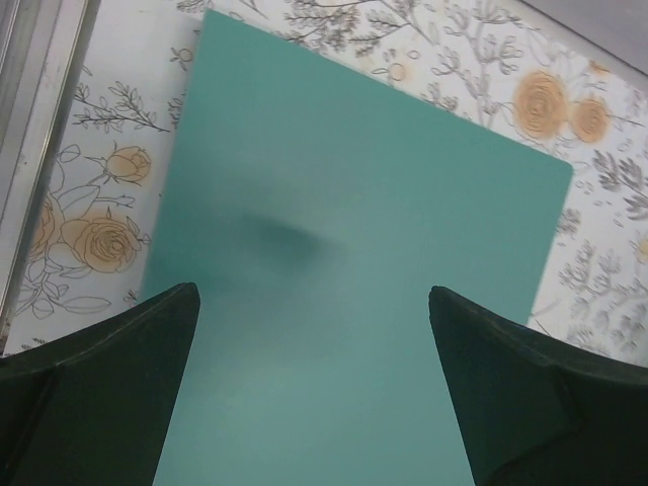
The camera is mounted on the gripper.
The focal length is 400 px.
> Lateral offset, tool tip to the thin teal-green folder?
Roughly 0.007 m to the right.
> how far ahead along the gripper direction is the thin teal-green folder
0.074 m more.
